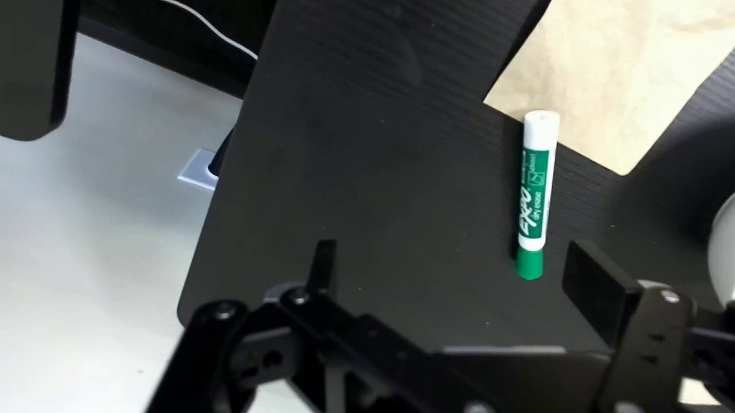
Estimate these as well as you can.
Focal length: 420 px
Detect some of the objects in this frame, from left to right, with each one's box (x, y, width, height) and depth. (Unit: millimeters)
- brown paper: [485, 0, 250, 175]; 235 mm
- green dry erase marker: [517, 111, 43, 169]; 234 mm

